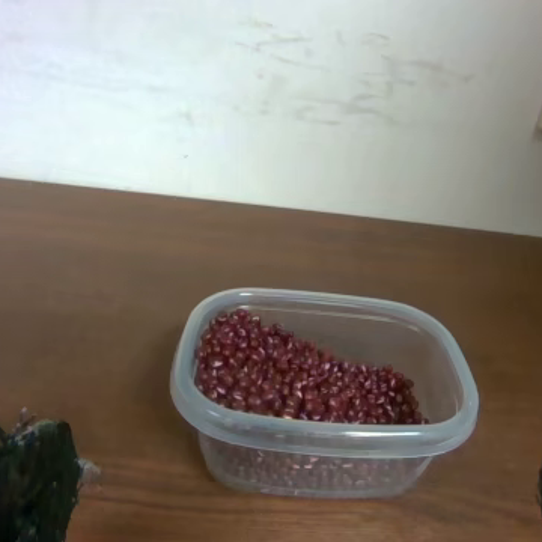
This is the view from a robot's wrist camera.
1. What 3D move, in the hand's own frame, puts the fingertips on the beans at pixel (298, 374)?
Left 0.011 meters, then down 0.096 meters, then forward 0.153 meters
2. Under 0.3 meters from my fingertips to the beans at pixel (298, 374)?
Yes
